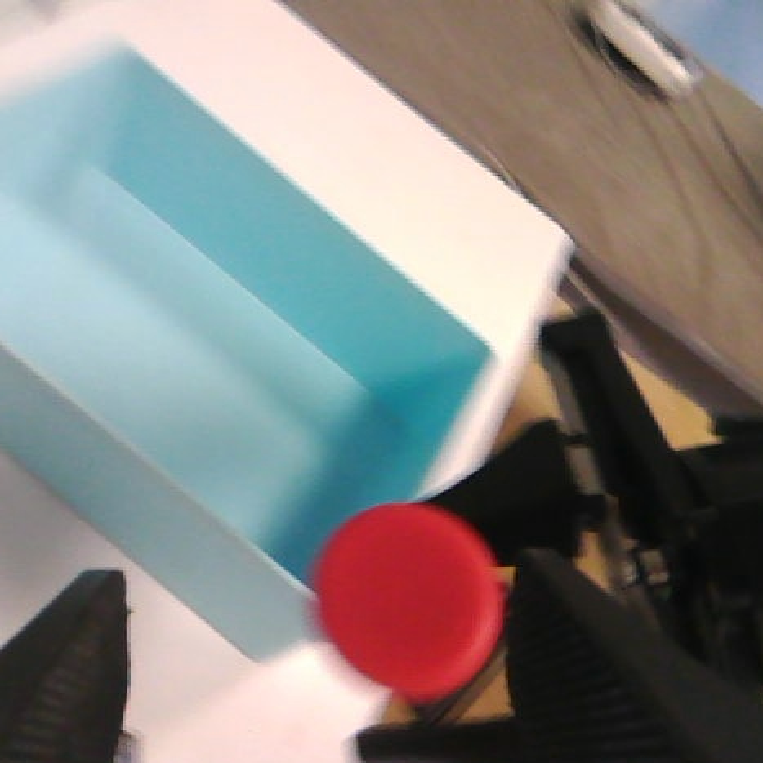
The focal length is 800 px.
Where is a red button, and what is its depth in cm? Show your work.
Position in the image: (410, 597)
Endpoints: (342, 526), (480, 665)
Span in the image = sqrt((480 - 342)**2 + (665 - 526)**2) = 196 px
Physical span ~ 4.0 cm
Depth = focal length * physical span / span in the image = 800 * 4.0 / 196 = 16.3 cm
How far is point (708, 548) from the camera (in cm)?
17.8
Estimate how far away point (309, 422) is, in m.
0.544
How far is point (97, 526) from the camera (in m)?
0.442
